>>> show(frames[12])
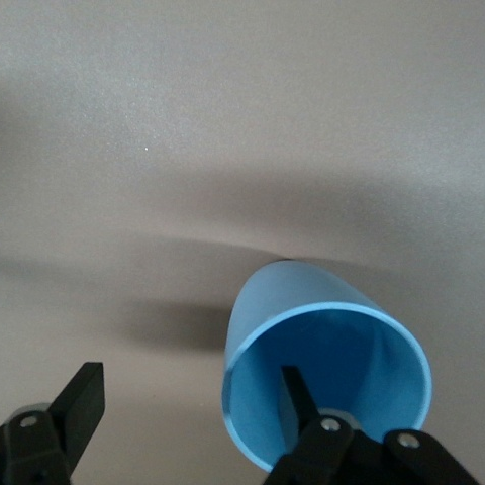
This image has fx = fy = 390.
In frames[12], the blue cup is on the right.
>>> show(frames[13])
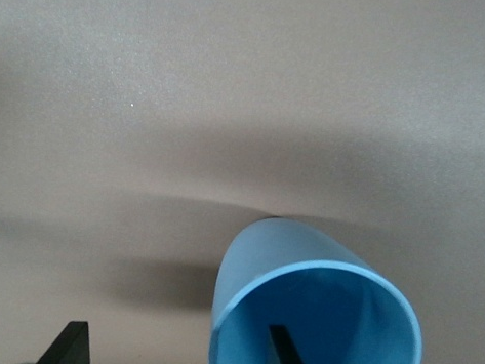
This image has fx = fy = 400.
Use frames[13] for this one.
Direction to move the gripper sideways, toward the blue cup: right.
